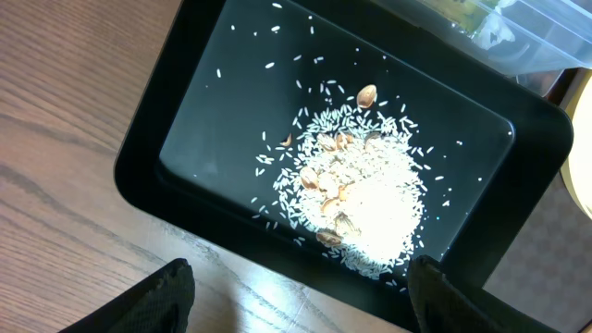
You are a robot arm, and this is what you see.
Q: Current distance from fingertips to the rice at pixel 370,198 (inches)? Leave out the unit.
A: 6.3
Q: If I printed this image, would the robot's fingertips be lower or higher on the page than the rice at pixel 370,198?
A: lower
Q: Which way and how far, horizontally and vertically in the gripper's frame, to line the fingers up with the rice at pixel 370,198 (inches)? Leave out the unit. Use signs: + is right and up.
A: [2.3, -2.3]
